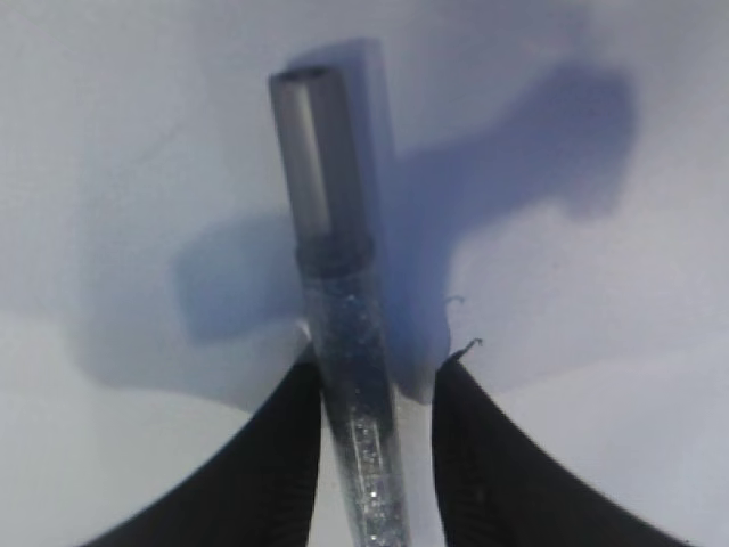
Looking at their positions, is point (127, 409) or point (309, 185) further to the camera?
point (127, 409)

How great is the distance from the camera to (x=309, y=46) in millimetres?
87

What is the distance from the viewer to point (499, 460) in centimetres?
8.1

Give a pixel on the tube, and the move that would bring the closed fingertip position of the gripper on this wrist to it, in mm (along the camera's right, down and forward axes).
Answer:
(351, 377), offset (-5, -8, -14)

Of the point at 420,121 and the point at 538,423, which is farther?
the point at 538,423

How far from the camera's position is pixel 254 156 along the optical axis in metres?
0.09

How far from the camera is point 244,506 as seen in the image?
0.229 feet

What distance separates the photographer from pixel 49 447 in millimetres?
113

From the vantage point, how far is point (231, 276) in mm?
103

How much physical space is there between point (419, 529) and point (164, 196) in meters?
0.11

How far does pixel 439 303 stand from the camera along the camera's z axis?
0.376 feet

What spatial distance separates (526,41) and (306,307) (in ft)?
0.19

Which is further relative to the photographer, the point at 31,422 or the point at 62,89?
the point at 31,422

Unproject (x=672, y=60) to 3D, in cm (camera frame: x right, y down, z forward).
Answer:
(5.4, -3.4, 9.9)

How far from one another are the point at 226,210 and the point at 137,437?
0.05m

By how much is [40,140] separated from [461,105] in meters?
0.07

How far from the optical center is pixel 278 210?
0.10 metres

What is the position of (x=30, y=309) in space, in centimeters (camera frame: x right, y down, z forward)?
(-5.9, 0.9, 9.9)
